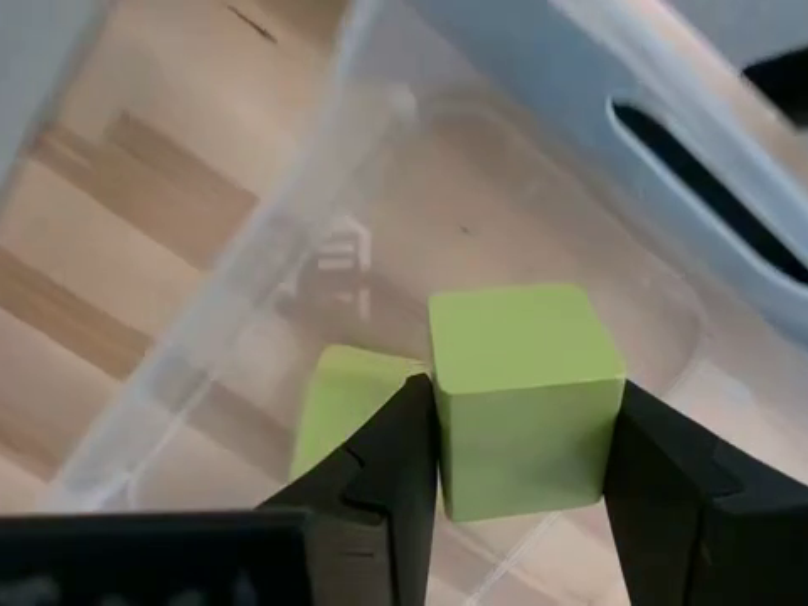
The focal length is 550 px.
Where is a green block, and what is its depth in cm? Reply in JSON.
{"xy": [529, 367], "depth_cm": 8.4}
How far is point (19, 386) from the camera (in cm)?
16.7
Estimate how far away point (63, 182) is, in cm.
15.3
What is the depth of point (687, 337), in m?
0.177
